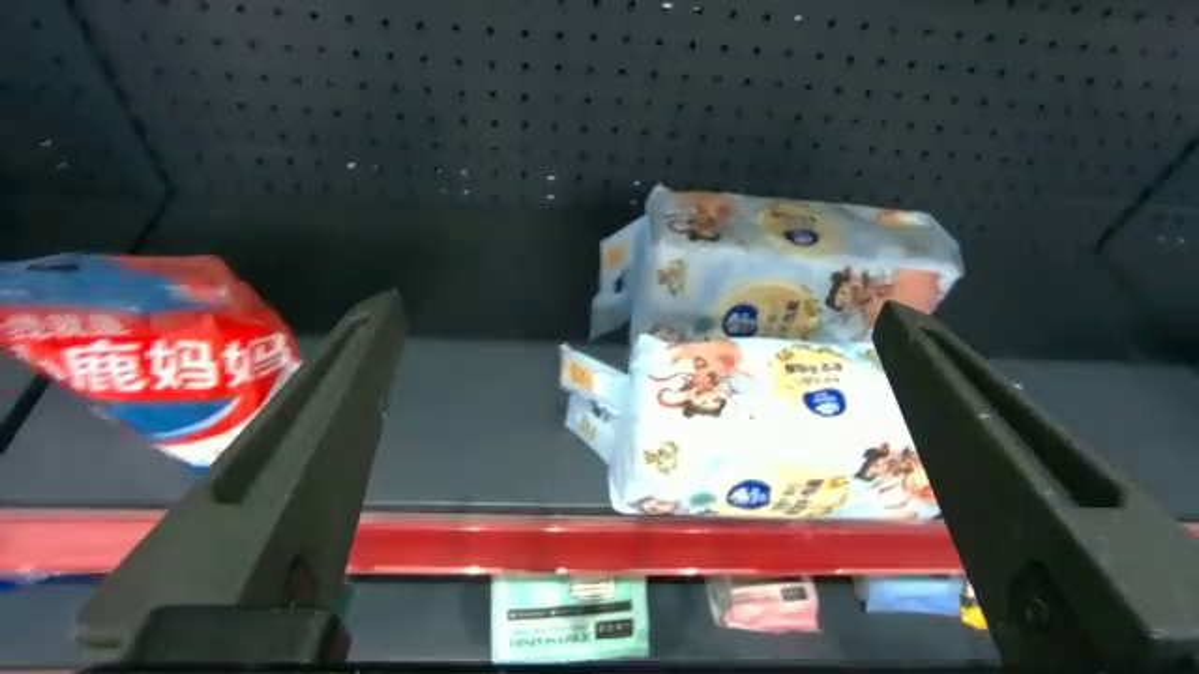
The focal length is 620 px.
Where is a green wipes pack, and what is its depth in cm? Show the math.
Location: (568, 618)
Edge pixels: (491, 618), (647, 618)
Size in pixels = 647 - 491 = 156 px
True size ~ 16.2 cm
Distance = focal length * true size / size in pixels = 620 * 16.2 / 156 = 64.4 cm
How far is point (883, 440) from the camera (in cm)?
31.3
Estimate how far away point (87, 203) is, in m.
0.497
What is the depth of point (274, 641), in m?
0.063
